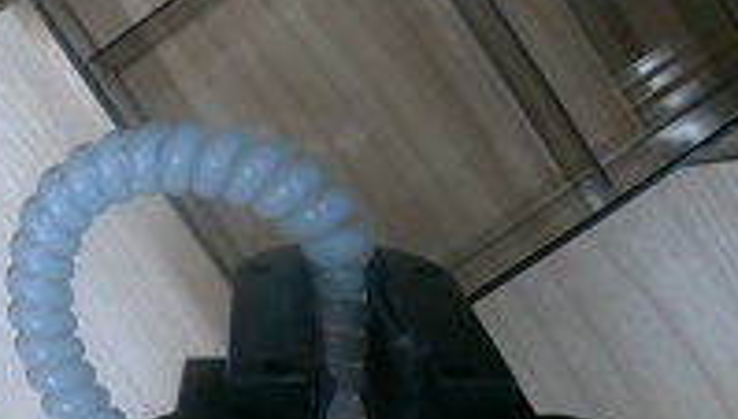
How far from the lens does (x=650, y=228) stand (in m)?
0.177

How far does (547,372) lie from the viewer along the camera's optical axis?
6.88 inches

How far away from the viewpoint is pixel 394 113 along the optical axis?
168 millimetres

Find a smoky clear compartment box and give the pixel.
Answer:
[506, 5]

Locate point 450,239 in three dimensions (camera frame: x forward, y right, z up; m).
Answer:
(0.171, 0.016, -0.006)

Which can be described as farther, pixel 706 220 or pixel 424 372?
pixel 706 220

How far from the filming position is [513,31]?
0.563 ft

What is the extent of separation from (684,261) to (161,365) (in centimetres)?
11.1

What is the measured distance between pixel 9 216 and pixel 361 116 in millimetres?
75

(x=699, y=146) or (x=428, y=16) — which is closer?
(x=699, y=146)

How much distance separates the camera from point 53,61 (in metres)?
0.158

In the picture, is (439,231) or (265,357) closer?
(265,357)

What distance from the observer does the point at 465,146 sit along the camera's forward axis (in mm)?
171

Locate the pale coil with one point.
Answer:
(101,235)

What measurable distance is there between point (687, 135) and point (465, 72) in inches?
1.85

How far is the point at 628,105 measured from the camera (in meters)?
0.175

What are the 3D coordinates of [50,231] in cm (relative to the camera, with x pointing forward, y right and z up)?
(9.4, -3.9, -0.3)

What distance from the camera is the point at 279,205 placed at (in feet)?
0.314

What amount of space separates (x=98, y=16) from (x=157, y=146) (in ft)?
0.258
